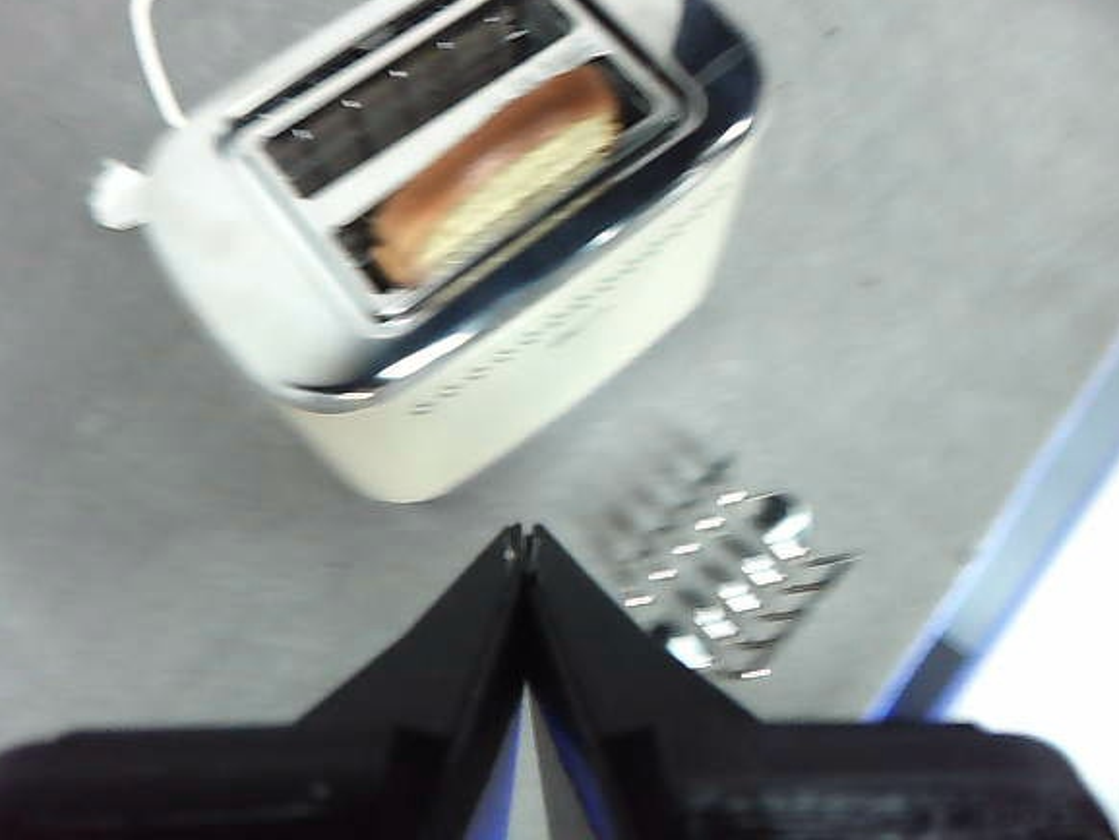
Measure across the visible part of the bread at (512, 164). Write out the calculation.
Real size ≈ 10.8 cm
Edges: (378, 264), (612, 91)
Apparent size = √((612 - 378)² + (264 - 91)²) = 291 px
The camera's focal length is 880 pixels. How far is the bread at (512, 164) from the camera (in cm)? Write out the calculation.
Depth = focal length · real size / apparent size = 880 · 10.8 / 291 = 32.7 cm
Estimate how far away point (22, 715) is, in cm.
45.5
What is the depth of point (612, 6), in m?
0.378
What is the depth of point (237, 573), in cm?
47.8
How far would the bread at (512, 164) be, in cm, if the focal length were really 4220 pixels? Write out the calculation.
Depth = focal length · real size / apparent size = 4220 · 10.8 / 291 = 156.6 cm
